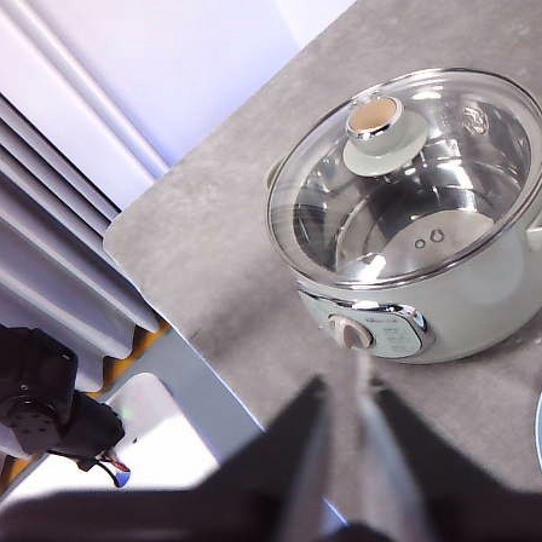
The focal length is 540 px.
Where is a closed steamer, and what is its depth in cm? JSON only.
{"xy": [496, 282], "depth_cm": 39.3}
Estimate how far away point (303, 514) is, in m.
0.07
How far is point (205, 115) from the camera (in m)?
1.56
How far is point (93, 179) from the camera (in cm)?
145.6
